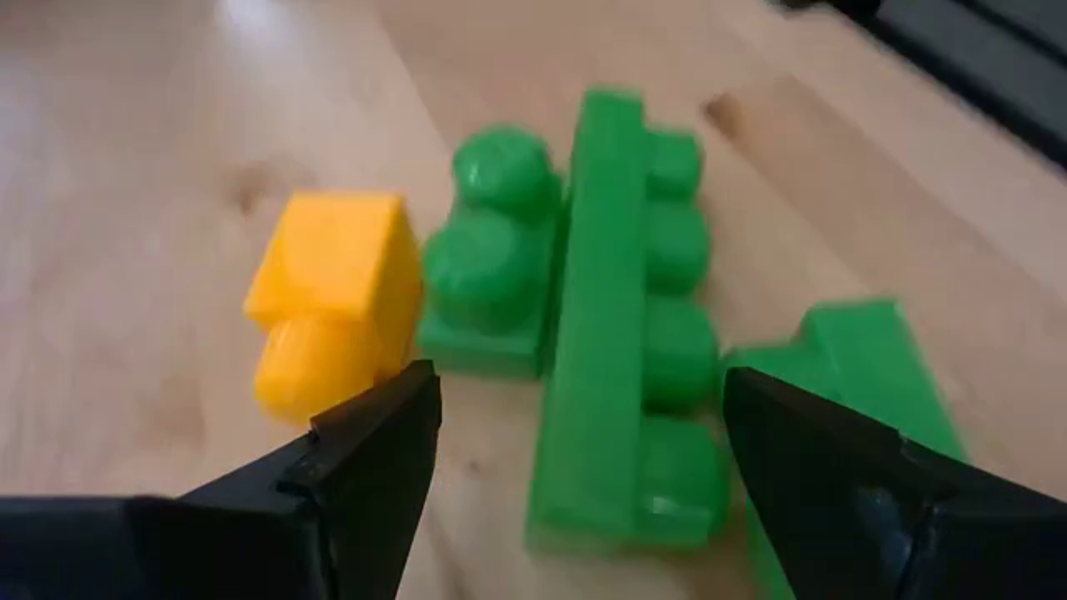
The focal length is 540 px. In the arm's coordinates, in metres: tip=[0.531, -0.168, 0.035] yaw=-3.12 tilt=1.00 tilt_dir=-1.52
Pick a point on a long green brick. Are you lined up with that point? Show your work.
Long green brick: pixel (621, 334)
Spot straight below the gripper: (587, 399)
Error right in the image ≈ 0.007 m
Error up in the image ≈ 0.014 m
Image right, in the arm's axes = (cos(yaw), sin(yaw)) = (cos(-3.12), sin(-3.12)) = (-1.000, -0.022)
Image up, in the arm's axes = (-sin(yaw), cos(yaw)) = (0.022, -1.000)
Move = error right × image right + error up × image up = 0.007 × (-1.000, -0.022) + 0.014 × (0.022, -1.000) = (-0.007, -0.014) m
Target = tip + move = (0.531, -0.168) + (-0.007, -0.014) = (0.524, -0.182) m
Distance to move = √((-0.007)² + (-0.014)²) = 0.016 m
Lined up (within 0.02 m)? 0.016 < 0.02, so yes
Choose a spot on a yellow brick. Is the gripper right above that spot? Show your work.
Yellow brick: pixel (327, 292)
Spot straight below the gripper: (587, 399)
Error right in the image ≈ -0.058 m
Error up in the image ≈ 0.026 m
Image right, in the arm's axes = (cos(yaw), sin(yaw)) = (cos(-3.12), sin(-3.12)) = (-1.000, -0.022)
Image up, in the arm's axes = (-sin(yaw), cos(yaw)) = (0.022, -1.000)
Move = error right × image right + error up × image up = -0.058 × (-1.000, -0.022) + 0.026 × (0.022, -1.000) = (0.059, -0.025) m
Target = tip + move = (0.531, -0.168) + (0.059, -0.025) = (0.590, -0.193) m
Distance to move = √(0.059² + (-0.025)²) = 0.064 m
Lined up (within 0.02 m)? 0.064 ≥ 0.02, so no
